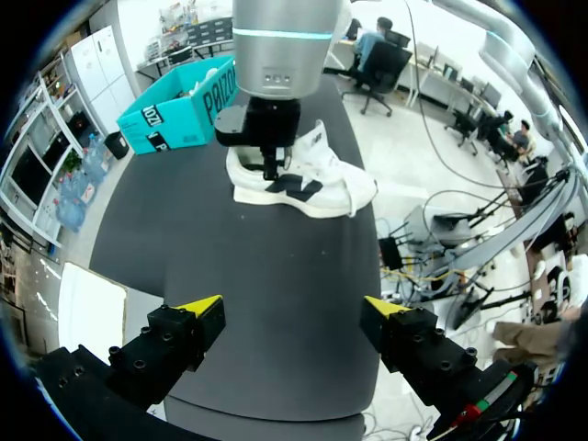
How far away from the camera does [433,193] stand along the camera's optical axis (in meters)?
1.431

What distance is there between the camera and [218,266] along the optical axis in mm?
319

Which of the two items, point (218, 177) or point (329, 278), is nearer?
point (329, 278)

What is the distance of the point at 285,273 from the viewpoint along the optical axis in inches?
12.65

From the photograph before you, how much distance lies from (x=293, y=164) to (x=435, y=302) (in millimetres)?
904

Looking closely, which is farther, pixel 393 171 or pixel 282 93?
pixel 393 171

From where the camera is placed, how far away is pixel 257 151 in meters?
0.344

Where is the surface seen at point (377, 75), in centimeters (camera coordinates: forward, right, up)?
(146.0, 87.7, 158.8)

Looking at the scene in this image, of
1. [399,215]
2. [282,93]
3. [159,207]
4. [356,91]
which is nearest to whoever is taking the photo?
[282,93]

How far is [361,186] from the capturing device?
343 mm

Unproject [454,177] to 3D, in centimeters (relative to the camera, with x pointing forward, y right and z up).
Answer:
(156.7, 178.0, 53.2)

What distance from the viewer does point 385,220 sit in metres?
1.123

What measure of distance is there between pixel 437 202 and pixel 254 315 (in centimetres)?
177.6

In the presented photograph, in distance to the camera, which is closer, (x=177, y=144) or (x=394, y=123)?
(x=177, y=144)

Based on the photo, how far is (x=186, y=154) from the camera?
0.439m

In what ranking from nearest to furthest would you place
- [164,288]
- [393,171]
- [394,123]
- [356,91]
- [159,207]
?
[164,288]
[159,207]
[393,171]
[394,123]
[356,91]

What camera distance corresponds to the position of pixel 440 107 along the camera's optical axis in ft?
7.982

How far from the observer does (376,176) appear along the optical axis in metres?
1.445

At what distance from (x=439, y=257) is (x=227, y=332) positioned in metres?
1.140

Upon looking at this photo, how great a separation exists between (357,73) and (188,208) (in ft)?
7.659

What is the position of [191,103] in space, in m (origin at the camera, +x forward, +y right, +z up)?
(0.328, -0.232, 0.276)

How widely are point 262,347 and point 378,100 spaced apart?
8.466 feet

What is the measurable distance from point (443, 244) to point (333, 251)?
0.953 metres
